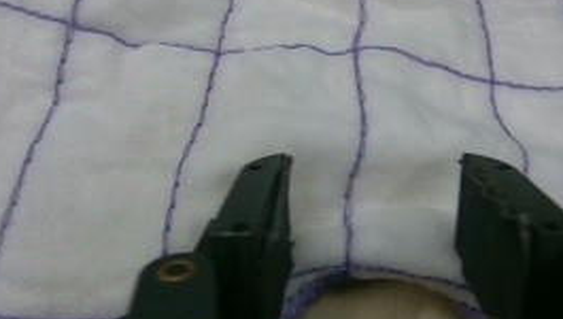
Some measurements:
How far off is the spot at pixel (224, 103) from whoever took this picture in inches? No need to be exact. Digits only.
6
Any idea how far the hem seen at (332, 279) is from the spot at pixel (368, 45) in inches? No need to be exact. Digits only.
3
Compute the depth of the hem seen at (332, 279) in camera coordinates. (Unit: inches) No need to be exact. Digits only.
4
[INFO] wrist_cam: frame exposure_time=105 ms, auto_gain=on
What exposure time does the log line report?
105 ms
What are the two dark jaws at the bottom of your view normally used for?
Gripping and holding things
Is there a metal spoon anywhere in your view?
No, there is no metal spoon in view.
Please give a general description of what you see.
A white cloth with purple stitched lines forming a grid fills most of the view. Two dark gripper fingers reach in from the bottom, one on either side of a purple-stitched edge. A beige patch shows below that edge.
